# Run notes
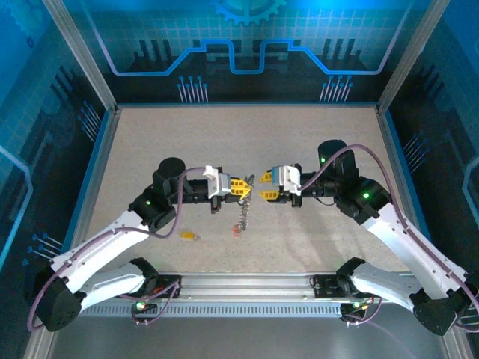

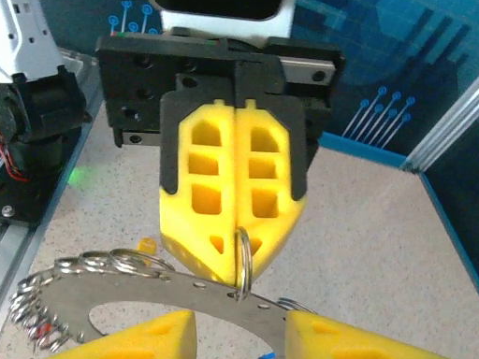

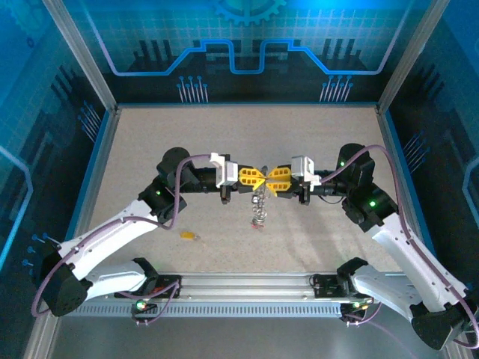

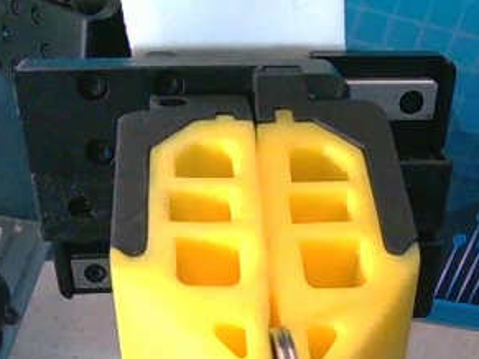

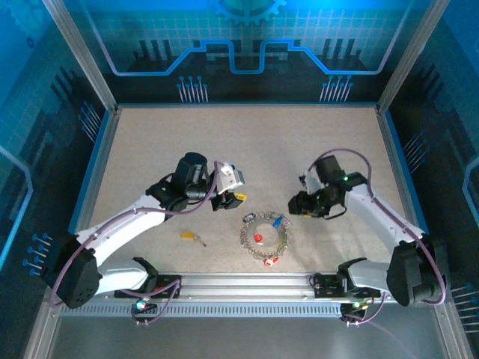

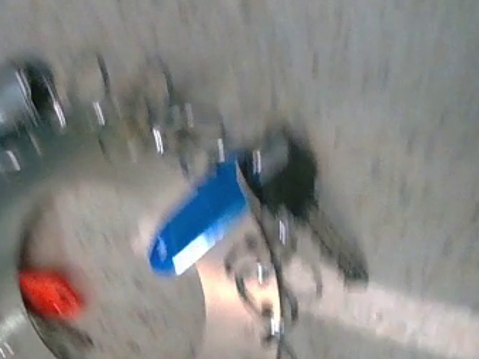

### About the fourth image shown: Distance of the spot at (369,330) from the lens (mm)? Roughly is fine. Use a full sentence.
Judging by eye, the spot at (369,330) is 93 mm from the camera.

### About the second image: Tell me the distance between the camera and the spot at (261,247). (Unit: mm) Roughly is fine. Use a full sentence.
The estimated depth of the spot at (261,247) from the camera is 118 mm.

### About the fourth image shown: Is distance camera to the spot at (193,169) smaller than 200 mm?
Yes

